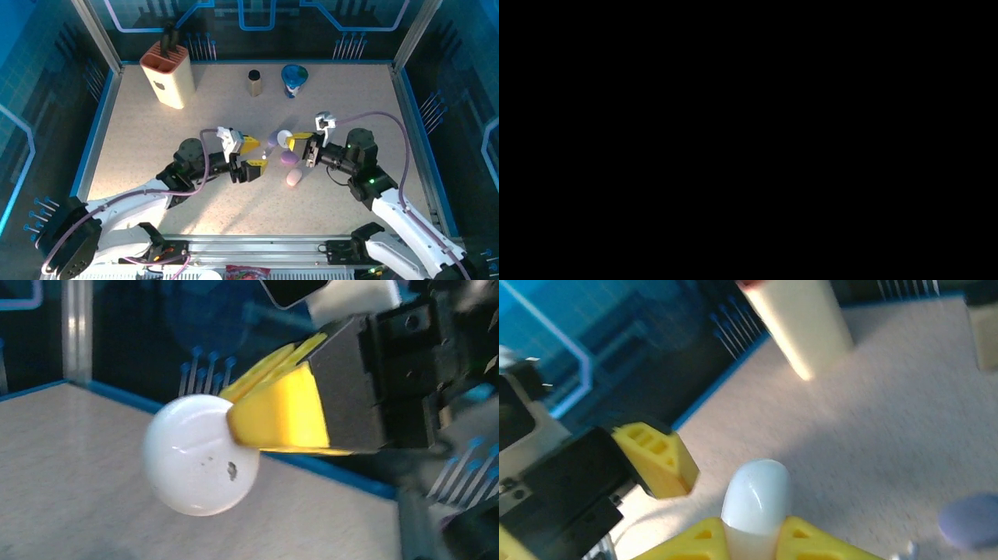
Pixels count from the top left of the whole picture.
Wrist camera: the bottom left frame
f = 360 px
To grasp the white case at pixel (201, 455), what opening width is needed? ~36 millimeters.
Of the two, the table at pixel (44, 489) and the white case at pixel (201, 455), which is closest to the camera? The white case.
